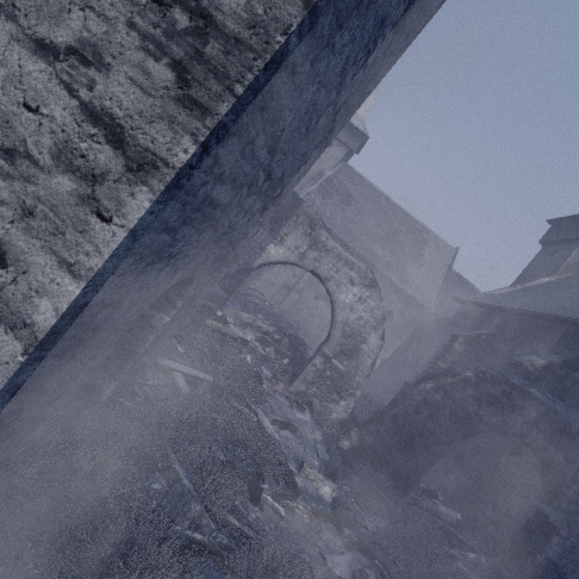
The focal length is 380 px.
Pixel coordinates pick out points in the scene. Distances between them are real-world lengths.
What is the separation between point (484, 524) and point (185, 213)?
12.4 metres

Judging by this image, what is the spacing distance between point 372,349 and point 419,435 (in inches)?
89.0

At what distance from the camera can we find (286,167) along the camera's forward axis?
11.7 feet

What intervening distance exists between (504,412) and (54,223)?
9.78 meters

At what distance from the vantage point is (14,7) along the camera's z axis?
5.19 ft

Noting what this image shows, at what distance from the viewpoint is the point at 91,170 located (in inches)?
63.8

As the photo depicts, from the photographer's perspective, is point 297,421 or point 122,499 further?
point 297,421

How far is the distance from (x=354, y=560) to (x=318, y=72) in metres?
5.84

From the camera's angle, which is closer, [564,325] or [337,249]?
[337,249]

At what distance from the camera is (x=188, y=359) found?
7.08m

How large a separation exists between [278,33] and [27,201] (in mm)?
1306

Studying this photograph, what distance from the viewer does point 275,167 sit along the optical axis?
3.17m

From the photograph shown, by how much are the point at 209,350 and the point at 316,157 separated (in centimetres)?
505

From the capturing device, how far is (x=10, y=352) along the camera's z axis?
1659 mm

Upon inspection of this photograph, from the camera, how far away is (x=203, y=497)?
409 centimetres

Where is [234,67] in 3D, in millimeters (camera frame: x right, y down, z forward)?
(-242, -966, 1597)

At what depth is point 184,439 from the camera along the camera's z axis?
4.49 meters

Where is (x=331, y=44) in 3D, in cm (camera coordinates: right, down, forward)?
(25, -144, 216)

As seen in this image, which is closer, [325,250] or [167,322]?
[167,322]

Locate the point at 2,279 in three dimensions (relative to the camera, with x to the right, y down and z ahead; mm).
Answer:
(-1241, -49, 1643)

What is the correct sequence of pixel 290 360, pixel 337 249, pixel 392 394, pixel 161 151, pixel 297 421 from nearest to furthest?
pixel 161 151
pixel 297 421
pixel 337 249
pixel 290 360
pixel 392 394

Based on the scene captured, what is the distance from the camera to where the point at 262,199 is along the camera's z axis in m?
3.67

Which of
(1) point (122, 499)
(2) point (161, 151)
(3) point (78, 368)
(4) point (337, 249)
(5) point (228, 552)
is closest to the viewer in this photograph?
(2) point (161, 151)
